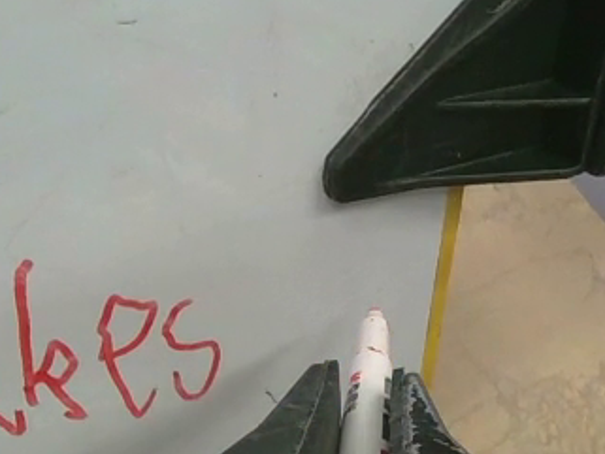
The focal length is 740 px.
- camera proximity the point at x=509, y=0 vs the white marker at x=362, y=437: the white marker at x=362, y=437
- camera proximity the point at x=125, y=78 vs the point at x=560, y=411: the point at x=125, y=78
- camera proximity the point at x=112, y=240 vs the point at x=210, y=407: the point at x=112, y=240
